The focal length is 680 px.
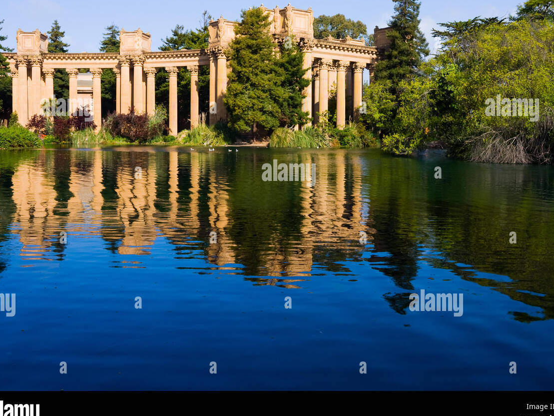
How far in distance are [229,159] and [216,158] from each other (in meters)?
1.28

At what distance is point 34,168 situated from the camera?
34.0 m

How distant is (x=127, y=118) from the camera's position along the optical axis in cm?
7132

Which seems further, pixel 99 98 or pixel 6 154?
pixel 99 98

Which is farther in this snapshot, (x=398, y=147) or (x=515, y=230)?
(x=398, y=147)

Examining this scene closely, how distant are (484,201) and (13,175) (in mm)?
19717

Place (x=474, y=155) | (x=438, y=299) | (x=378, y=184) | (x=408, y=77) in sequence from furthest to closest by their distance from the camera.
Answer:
(x=408, y=77), (x=474, y=155), (x=378, y=184), (x=438, y=299)

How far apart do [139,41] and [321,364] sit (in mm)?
74075

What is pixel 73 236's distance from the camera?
1411 centimetres

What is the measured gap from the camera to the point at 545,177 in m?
30.8

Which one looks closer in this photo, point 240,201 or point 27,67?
point 240,201

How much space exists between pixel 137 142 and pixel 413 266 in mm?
63106

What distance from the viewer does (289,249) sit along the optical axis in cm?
1282

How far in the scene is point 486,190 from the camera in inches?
968

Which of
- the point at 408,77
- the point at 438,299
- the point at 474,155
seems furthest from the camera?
the point at 408,77

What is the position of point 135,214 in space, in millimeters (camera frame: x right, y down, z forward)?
(-3625, 171, 17477)

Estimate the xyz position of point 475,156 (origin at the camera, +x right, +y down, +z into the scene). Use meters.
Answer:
(12.87, -3.34, 43.80)

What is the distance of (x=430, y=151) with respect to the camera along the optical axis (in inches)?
2298

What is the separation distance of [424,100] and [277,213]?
3258 cm

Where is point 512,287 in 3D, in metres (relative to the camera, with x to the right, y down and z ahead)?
(3.47, 1.16, 9.98)

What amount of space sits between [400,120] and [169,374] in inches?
1830

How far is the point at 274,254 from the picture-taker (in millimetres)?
12394

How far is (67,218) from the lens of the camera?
54.9ft
